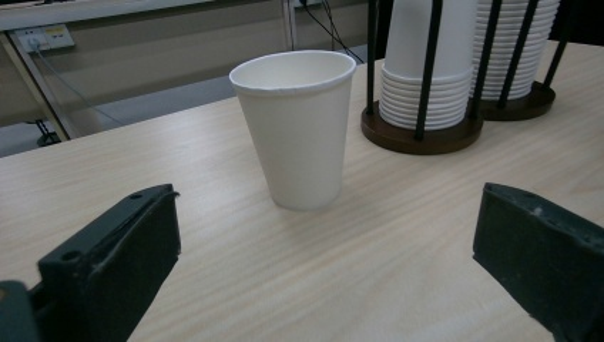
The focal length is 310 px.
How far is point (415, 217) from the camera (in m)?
0.195
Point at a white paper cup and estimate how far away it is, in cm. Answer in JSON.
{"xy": [302, 70], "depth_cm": 21.2}
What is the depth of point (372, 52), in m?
0.268
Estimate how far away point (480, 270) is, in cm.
15.9
